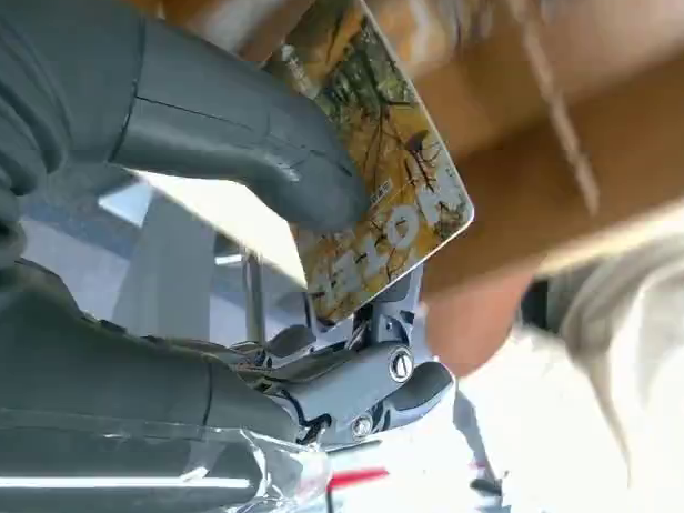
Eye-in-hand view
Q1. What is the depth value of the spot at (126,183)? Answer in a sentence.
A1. Seen from the camera, the spot at (126,183) lies at a depth of 54.7 inches.

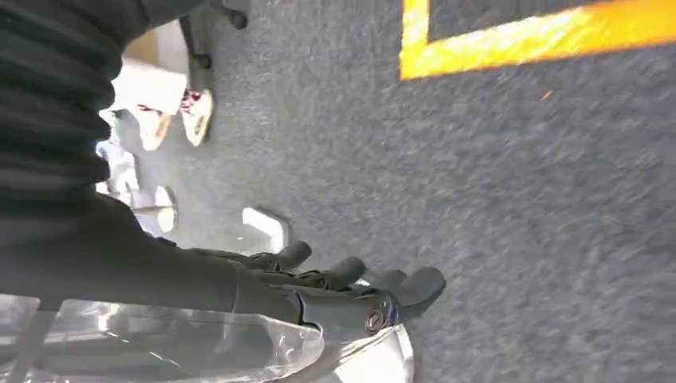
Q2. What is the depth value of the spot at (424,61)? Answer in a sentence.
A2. Seen from the camera, the spot at (424,61) lies at a depth of 27.0 inches.

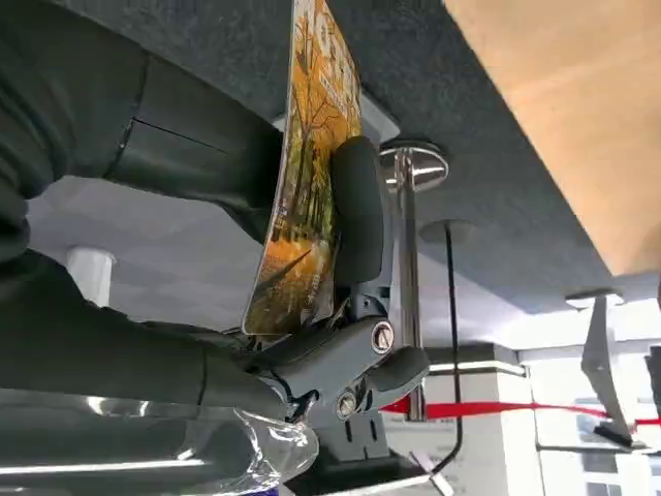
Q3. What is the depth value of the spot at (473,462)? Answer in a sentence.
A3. Seen from the camera, the spot at (473,462) lies at a depth of 180.7 inches.

